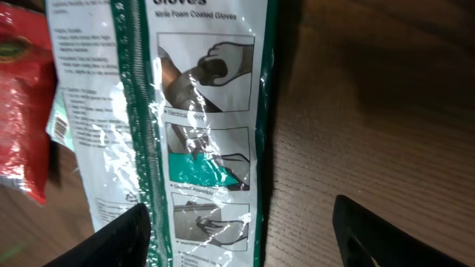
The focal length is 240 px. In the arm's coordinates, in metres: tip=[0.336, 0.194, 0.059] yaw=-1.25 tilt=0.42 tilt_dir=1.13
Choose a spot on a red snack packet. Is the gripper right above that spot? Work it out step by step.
Red snack packet: at (27, 66)
Spot straight below the gripper: (262, 179)
Error right in the picture ≈ -0.182 m
Error up in the picture ≈ 0.071 m
Picture right, in the arm's axes = (cos(yaw), sin(yaw)) = (cos(-1.25), sin(-1.25)) = (0.315, -0.949)
Picture up, in the arm's axes = (-sin(yaw), cos(yaw)) = (0.949, 0.315)
Move = error right · picture right + error up · picture up = -0.182 · (0.315, -0.949) + 0.071 · (0.949, 0.315) = (0.010, 0.195) m
Goal = tip + move = (0.336, 0.194) + (0.010, 0.195) = (0.346, 0.389) m
Length of the move = √(0.010² + 0.195²) = 0.195 m
Lined up (within 0.02 m)? 0.195 ≥ 0.02, so no
